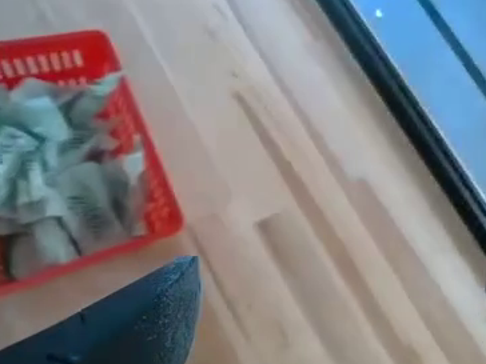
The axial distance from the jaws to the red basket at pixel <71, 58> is 0.211 meters.
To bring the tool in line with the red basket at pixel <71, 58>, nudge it left.
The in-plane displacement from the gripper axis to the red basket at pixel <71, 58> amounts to 0.172 meters left and 0.043 meters up.
